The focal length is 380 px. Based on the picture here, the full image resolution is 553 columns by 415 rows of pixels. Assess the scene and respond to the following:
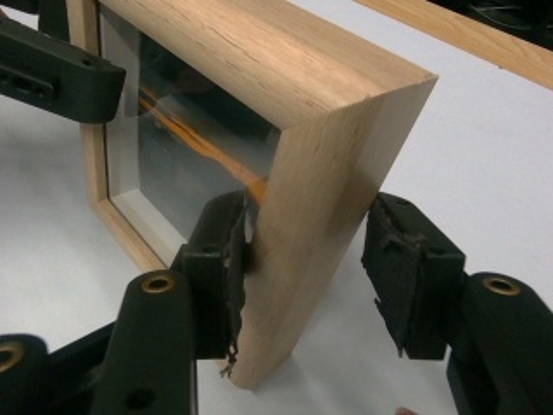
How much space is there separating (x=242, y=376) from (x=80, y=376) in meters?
0.075

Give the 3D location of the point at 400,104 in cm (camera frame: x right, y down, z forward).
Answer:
(2.2, -1.9, 6.9)

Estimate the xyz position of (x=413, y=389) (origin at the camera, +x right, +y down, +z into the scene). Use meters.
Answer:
(0.053, 0.071, 0.146)

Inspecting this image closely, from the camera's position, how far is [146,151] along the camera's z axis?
146 millimetres

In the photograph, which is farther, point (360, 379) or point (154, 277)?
point (360, 379)

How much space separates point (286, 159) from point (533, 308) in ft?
0.159

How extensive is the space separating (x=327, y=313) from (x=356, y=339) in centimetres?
1.6

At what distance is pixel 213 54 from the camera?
0.248 ft

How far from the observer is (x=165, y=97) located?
0.111 meters

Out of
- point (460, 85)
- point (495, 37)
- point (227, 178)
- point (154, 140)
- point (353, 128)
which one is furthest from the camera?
point (495, 37)

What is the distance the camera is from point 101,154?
15.5cm

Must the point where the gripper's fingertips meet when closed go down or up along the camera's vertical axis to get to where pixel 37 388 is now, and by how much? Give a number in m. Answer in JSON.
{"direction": "down", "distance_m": 0.017}

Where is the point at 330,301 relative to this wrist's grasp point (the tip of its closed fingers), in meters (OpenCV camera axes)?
(0.018, 0.033, 0.054)

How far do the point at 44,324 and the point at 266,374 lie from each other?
0.321ft

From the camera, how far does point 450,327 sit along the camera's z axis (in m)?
0.074

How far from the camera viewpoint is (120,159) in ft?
0.528

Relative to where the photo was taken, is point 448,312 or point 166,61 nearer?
point 448,312

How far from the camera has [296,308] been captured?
0.100 m

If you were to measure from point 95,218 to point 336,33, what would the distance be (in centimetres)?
15.9

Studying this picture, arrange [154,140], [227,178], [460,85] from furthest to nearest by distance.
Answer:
[460,85] > [154,140] > [227,178]

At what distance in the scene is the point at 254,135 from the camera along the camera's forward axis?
0.282ft

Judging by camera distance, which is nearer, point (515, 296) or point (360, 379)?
point (515, 296)

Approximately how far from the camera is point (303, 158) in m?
0.068

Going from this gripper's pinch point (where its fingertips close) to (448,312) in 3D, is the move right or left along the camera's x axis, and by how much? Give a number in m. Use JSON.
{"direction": "right", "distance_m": 0.028}

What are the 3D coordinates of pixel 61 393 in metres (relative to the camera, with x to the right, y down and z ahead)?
(-0.035, 0.030, 0.059)

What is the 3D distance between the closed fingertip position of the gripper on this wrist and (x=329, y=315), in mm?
65

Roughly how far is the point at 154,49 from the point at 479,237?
17.0 cm
